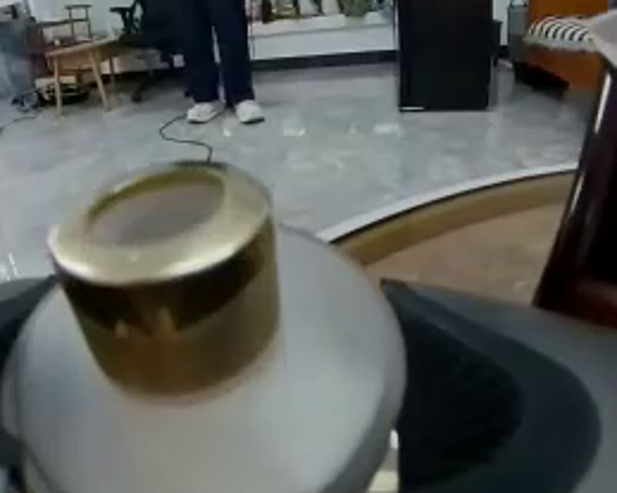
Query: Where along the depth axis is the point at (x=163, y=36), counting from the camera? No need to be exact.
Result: 2.1 metres
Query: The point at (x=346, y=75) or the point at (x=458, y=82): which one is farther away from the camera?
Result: The point at (x=346, y=75)
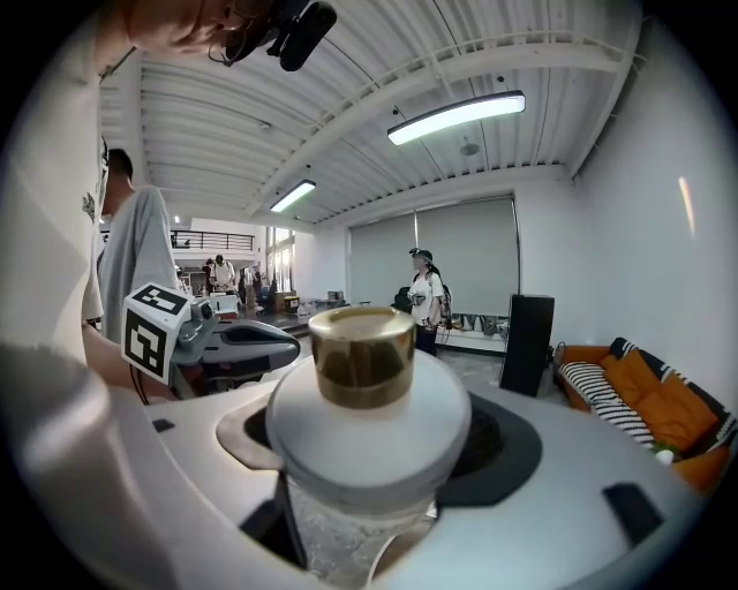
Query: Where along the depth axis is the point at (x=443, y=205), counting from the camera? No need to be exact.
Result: 2.9 metres
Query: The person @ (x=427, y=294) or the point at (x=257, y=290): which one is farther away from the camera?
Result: The point at (x=257, y=290)
